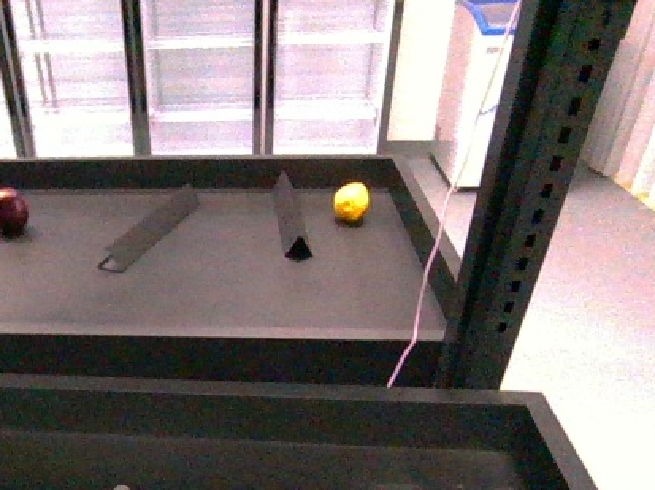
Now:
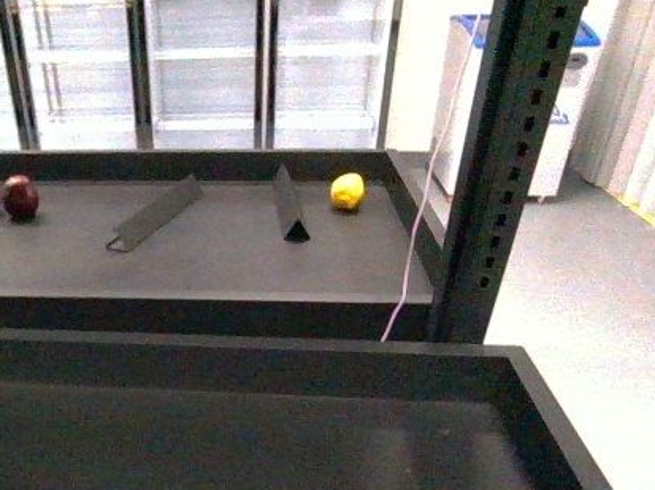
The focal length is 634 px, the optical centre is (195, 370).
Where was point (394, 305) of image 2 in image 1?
[405, 343]
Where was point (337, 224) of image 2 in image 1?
[340, 238]
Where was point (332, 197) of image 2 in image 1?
[335, 208]
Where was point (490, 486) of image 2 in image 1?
out of view
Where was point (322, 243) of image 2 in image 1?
[326, 261]
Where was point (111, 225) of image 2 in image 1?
[104, 242]
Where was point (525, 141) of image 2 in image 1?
[553, 183]
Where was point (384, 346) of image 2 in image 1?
[396, 393]
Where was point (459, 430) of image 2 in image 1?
[475, 484]
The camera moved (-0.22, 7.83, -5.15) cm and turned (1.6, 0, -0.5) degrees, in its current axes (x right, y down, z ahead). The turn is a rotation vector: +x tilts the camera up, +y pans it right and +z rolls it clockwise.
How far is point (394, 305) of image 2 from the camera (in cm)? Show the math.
In image 1: (405, 343)
Lens distortion: small
With the camera's turn undone = (405, 343) rotated by (-1.6, 0, 0.5) degrees = (405, 363)
Parallax in y = 363 - 305 = 58 px
Pixels from centre = 363 - 370 = -7 px
Depth = (focal length × move down - pixels from centre × move ahead) / parallax = (634 × 7.83 - (-7) × (-5.15)) / 58 = (4964.22 - 36.05) / 58 = 4928.17 / 58 = 85.0 cm
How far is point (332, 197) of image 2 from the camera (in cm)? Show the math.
In image 1: (335, 208)
Lens distortion: small
With the camera's turn undone = (335, 208) rotated by (-1.6, 0, 0.5) degrees = (335, 228)
Parallax in y = 228 - 197 = 31 px
Pixels from centre = 228 - 370 = -142 px
Depth = (focal length × move down - pixels from centre × move ahead) / parallax = (634 × 7.83 - (-142) × (-5.15)) / 31 = (4964.22 - 731.3) / 31 = 4232.92 / 31 = 136.5 cm
